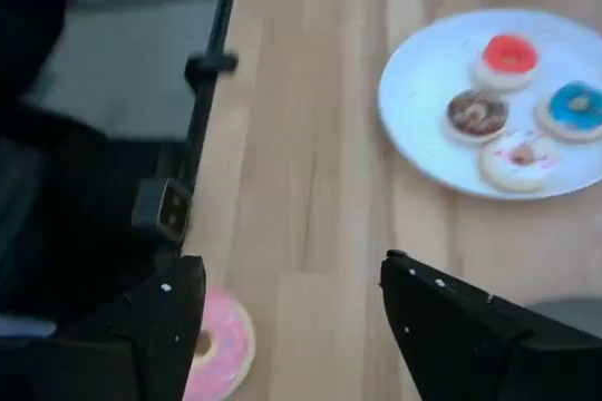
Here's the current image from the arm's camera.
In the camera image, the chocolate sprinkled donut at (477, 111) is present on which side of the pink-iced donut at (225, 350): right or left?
right
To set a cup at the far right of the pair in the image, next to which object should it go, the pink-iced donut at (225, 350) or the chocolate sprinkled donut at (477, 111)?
the chocolate sprinkled donut
